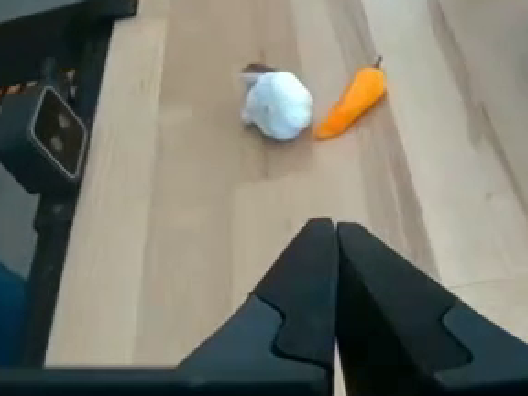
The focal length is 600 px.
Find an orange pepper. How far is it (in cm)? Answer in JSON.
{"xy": [363, 92], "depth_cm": 32.9}
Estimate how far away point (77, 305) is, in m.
0.291
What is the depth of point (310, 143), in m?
0.327
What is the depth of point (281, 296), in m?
0.074
